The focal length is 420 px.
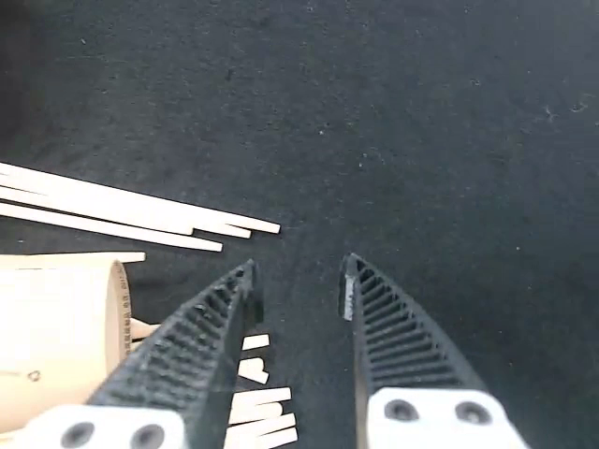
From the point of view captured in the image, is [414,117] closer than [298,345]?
No

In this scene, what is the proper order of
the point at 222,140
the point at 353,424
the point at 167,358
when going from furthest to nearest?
the point at 222,140 > the point at 353,424 > the point at 167,358

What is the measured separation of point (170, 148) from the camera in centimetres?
22.9

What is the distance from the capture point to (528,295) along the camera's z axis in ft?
0.69

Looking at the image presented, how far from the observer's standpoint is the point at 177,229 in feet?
0.69

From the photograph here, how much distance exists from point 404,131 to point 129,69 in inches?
6.35

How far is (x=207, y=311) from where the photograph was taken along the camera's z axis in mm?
110

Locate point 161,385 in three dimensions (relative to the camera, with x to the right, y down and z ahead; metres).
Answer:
(-0.027, 0.034, 0.086)

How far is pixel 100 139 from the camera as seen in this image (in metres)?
0.23

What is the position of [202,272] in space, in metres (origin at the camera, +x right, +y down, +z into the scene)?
(-0.044, 0.026, 0.206)

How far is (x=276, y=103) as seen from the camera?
0.804ft

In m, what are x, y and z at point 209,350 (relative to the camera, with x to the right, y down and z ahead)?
(-0.019, 0.030, 0.096)

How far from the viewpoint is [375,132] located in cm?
24.2

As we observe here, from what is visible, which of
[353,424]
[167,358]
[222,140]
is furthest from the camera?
[222,140]

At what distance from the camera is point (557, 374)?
0.20 metres

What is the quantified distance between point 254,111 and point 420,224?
112 millimetres

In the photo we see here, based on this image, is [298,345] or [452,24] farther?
[452,24]

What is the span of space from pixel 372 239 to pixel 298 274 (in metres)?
0.04

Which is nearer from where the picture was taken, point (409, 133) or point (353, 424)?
point (353, 424)

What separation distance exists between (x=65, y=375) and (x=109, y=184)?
11.3 centimetres

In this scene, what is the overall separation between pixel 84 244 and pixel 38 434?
14.7 cm

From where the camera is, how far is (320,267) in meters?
0.21

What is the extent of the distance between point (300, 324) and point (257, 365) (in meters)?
0.03
